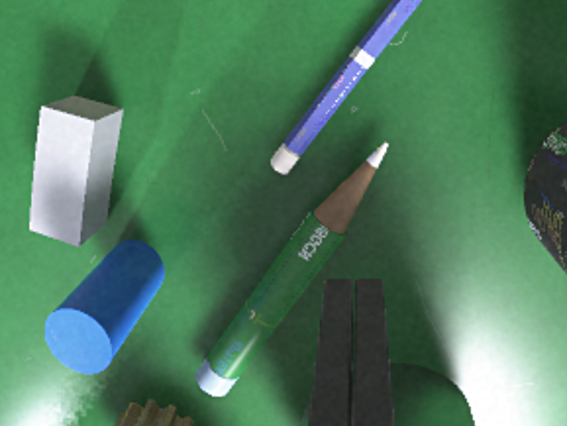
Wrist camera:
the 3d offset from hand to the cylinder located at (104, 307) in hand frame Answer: left: 8.8cm; down: 2.2cm; forward: 3.3cm
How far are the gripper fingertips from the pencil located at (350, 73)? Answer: 9.7cm
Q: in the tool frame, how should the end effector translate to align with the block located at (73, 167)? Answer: left: 10.6cm; up: 2.1cm
